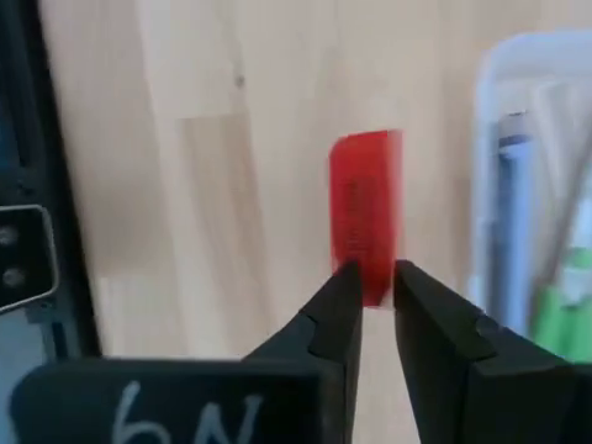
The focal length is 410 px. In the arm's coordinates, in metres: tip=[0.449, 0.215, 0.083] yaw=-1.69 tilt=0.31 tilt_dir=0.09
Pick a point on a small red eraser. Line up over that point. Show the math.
Small red eraser: pixel (364, 202)
Going straight down, the gripper lands at: (375, 292)
Gap right in the image ≈ -0.003 m
Gap up in the image ≈ 0.024 m
Image right, in the arm's axes = (cos(yaw), sin(yaw)) = (cos(-1.69), sin(-1.69)) = (-0.119, -0.993)
Image up, in the arm's axes = (-sin(yaw), cos(yaw)) = (0.993, -0.119)
Move = gap right × image right + gap up × image up = -0.003 × (-0.119, -0.993) + 0.024 × (0.993, -0.119) = (0.024, 0.000) m
Goal = tip + move = (0.449, 0.215) + (0.024, 0.000) = (0.473, 0.215) m
Distance to move = √(0.024² + 0.000²) = 0.024 m
Lined up before moving (within 0.02 m)? 0.024 ≥ 0.02, so no
